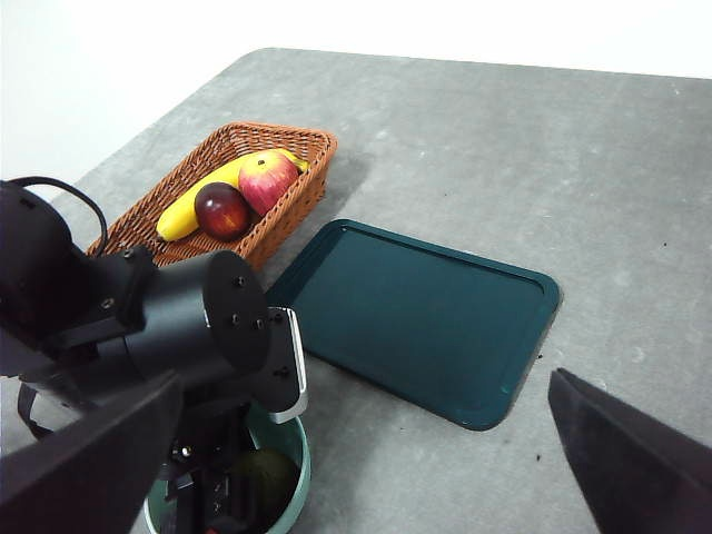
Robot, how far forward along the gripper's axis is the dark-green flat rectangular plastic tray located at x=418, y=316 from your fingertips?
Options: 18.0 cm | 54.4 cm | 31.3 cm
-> 31.3 cm
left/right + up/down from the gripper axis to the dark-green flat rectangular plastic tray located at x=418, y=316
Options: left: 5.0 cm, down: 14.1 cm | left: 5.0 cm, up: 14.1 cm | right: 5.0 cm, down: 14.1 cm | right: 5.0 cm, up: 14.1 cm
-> right: 5.0 cm, down: 14.1 cm
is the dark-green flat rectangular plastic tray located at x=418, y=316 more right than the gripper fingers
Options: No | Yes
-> Yes
